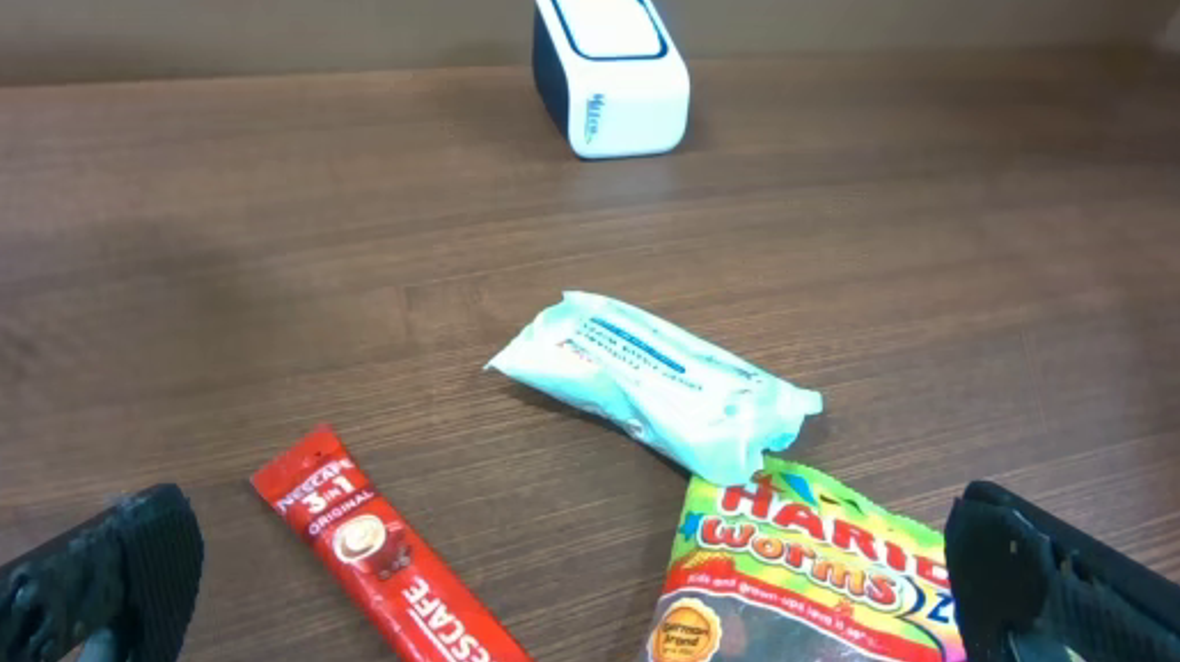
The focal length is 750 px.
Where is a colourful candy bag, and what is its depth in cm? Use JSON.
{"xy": [805, 589], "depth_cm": 24.0}
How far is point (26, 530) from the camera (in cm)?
25.9
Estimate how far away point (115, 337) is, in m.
0.34
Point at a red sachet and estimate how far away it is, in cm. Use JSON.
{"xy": [429, 615], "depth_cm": 23.9}
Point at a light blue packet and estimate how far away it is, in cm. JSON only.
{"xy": [608, 358], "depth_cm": 32.2}
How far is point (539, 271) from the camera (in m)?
0.41
